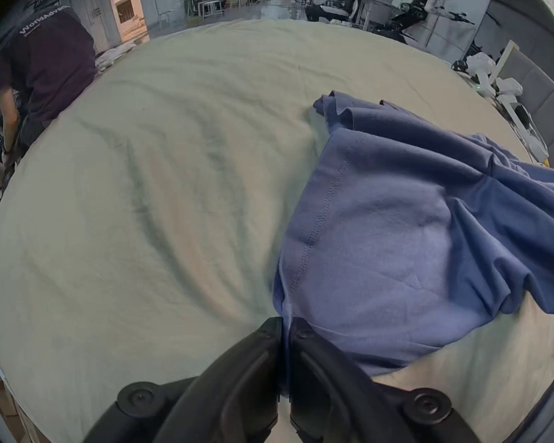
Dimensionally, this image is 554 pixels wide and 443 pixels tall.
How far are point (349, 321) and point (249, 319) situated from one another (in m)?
0.061

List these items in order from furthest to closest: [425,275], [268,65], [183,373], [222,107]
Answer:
[268,65] > [222,107] > [425,275] > [183,373]

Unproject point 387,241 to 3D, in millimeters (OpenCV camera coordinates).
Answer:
(79, 14, 128)

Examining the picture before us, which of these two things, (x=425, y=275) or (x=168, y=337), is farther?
(x=425, y=275)

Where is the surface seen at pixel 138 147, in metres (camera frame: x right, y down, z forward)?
(-0.147, -0.079, 0.172)

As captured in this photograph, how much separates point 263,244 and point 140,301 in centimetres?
9.6

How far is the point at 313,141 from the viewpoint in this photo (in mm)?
170

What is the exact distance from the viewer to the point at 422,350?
96 mm

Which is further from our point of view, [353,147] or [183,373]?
[353,147]

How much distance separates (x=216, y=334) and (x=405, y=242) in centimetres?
14.5

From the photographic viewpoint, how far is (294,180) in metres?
0.152

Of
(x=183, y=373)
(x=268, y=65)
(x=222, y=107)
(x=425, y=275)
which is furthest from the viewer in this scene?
(x=268, y=65)

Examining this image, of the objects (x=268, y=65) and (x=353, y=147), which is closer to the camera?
(x=353, y=147)

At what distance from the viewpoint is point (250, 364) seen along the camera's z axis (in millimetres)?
63

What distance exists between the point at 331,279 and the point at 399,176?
96 mm

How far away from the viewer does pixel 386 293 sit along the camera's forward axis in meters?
0.115

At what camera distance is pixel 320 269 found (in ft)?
0.395

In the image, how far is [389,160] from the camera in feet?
0.431

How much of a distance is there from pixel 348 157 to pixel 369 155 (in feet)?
0.055

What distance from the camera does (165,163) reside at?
0.160 m

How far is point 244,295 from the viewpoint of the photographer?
11.6 centimetres

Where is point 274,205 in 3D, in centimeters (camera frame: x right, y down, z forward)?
(-0.2, -1.1, 14.2)

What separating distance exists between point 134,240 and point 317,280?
5.39 inches
